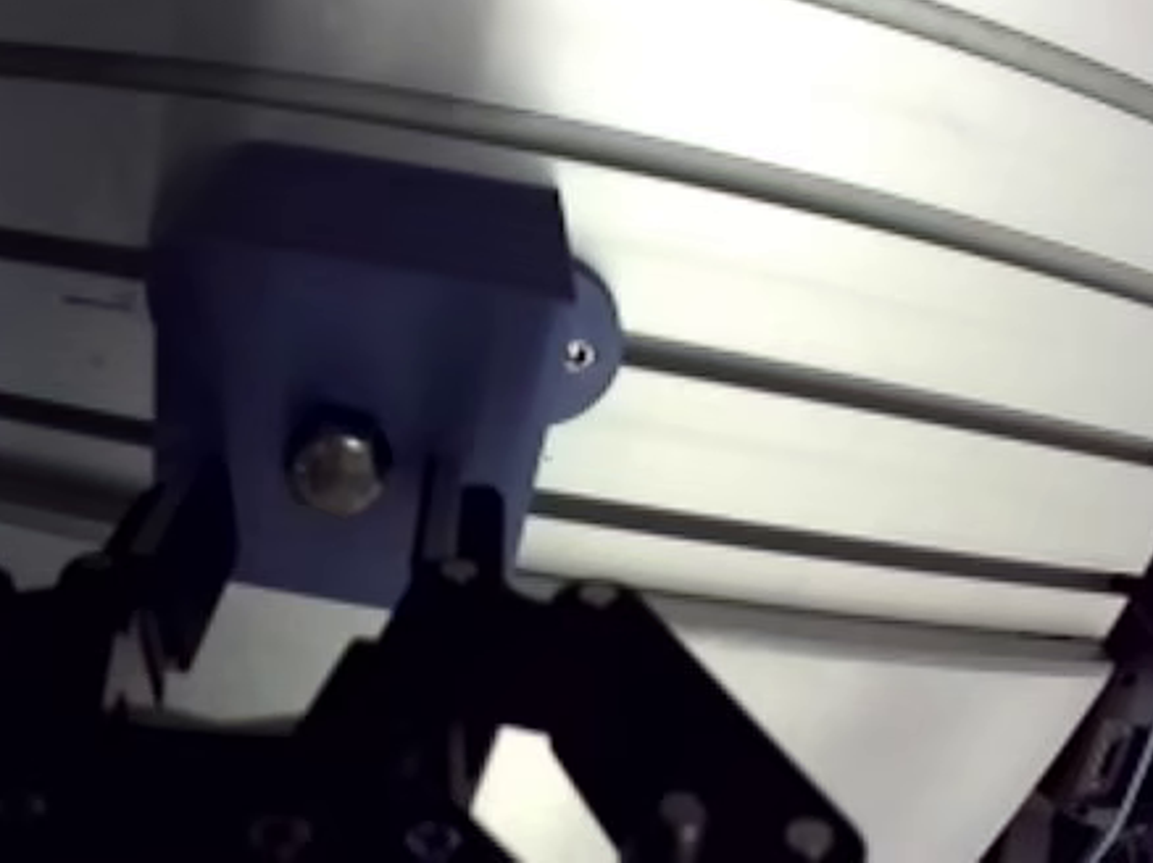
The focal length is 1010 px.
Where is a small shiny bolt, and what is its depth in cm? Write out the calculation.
Pixel: (335, 467)
Endpoints: (292, 456), (382, 486)
Apparent span = sqrt((382 - 292)^2 + (486 - 456)^2) = 95 px
Physical span: about 1.7 cm
Depth = focal length * physical span / apparent span = 1010 * 1.7 / 95 = 18.1 cm
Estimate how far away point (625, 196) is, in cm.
23.6
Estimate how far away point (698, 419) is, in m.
0.26
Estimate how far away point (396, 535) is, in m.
0.19
